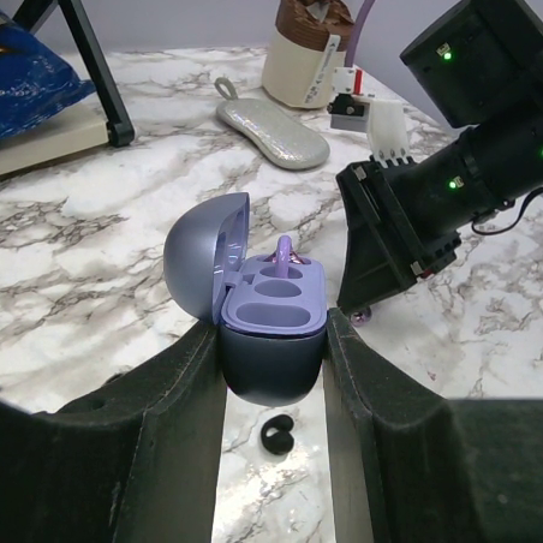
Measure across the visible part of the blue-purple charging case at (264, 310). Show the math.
Physical span ~ 5.7 cm
Edges: (198, 204), (312, 385)
Apparent span = sqrt((312 - 198)**2 + (385 - 204)**2) = 214 px
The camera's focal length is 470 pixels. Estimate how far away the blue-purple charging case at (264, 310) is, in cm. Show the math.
Depth = focal length * physical span / apparent span = 470 * 5.7 / 214 = 12.5 cm
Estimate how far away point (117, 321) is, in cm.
34.9
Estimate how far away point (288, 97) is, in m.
0.650
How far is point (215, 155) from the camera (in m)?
0.535
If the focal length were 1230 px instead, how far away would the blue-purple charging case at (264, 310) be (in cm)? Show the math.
Depth = focal length * physical span / apparent span = 1230 * 5.7 / 214 = 32.8 cm
